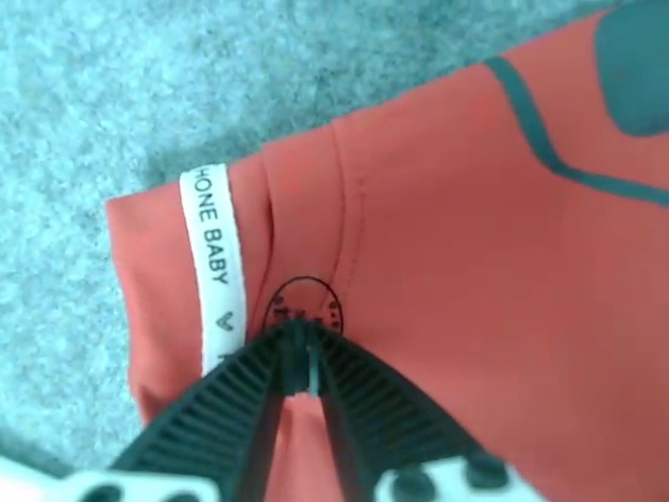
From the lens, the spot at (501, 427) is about 5 inches away.
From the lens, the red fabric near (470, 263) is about 4 inches away.
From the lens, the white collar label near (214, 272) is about 5 inches away.
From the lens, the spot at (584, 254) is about 4 inches away.
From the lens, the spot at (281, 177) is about 4 inches away.
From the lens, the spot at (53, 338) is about 5 inches away.
